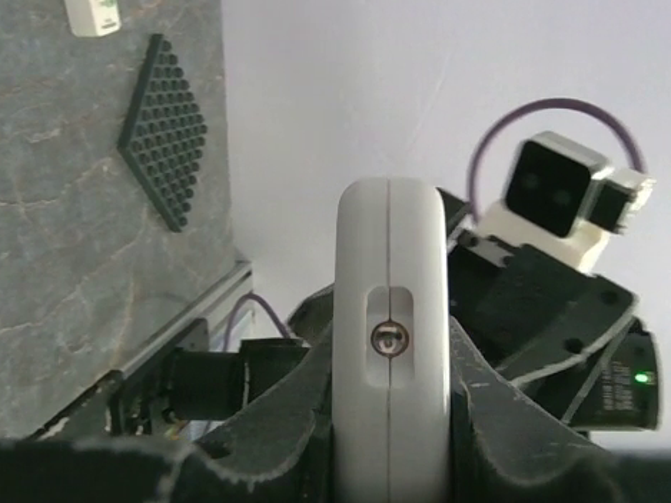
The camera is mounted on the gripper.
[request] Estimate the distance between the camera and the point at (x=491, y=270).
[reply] About 29.4 centimetres
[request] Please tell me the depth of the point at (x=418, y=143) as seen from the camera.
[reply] About 80.7 centimetres
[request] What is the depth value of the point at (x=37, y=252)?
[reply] About 39.9 centimetres
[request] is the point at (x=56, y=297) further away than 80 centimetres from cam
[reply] No
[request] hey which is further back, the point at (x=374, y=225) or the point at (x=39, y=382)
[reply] The point at (x=39, y=382)
